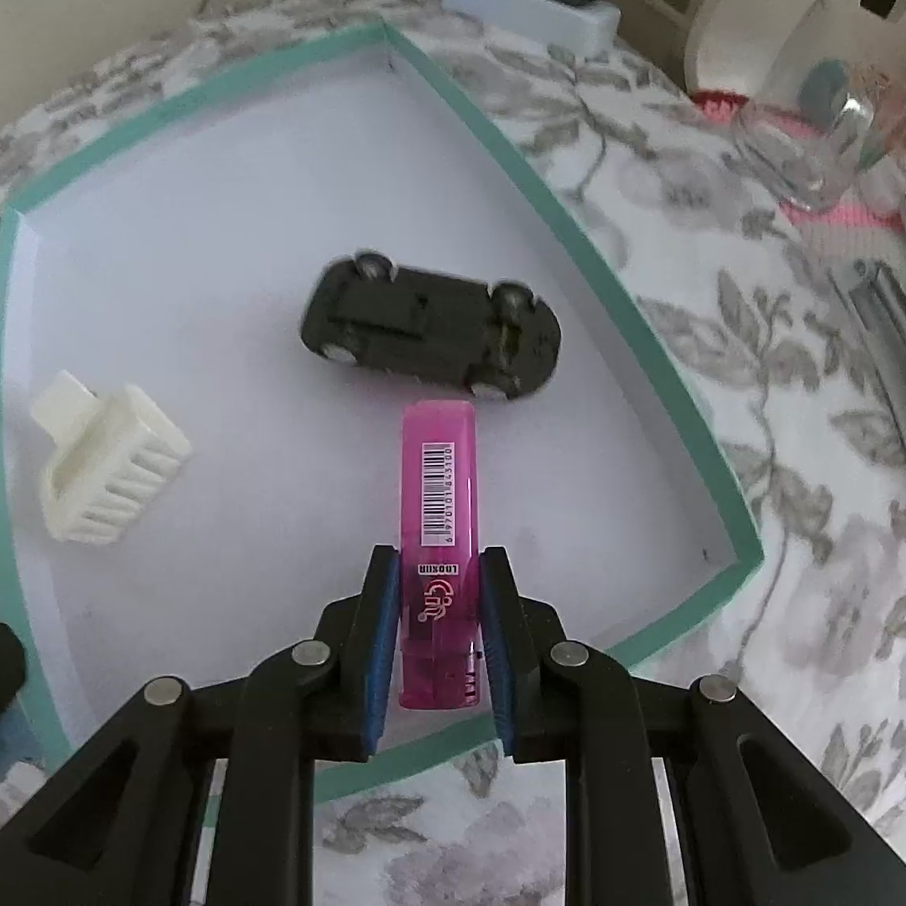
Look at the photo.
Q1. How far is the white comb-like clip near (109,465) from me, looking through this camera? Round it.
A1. The white comb-like clip near (109,465) sits about 12 cm away.

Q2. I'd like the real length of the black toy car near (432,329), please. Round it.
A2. 7 cm.

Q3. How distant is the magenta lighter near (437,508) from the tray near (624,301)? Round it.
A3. Around 8 cm.

